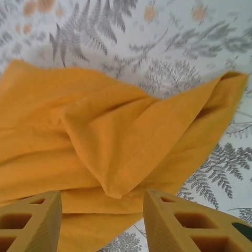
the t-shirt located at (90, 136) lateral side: left
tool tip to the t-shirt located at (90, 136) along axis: 12.4 centimeters
